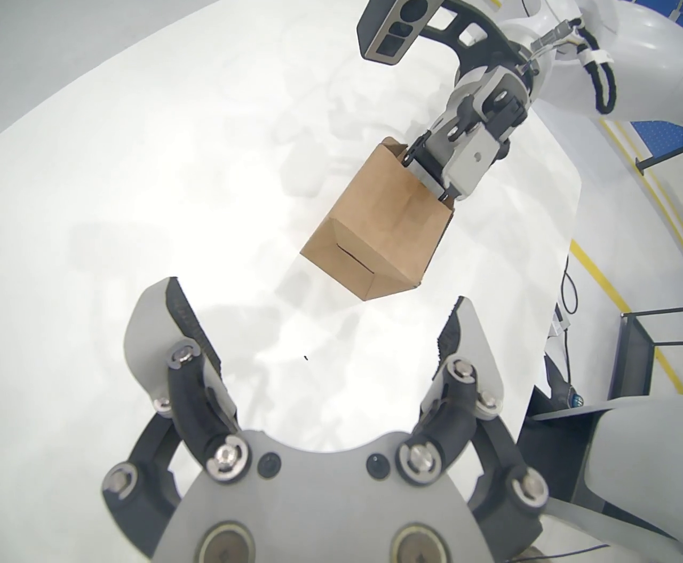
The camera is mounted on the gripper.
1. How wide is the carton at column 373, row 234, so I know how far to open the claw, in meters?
0.080 metres
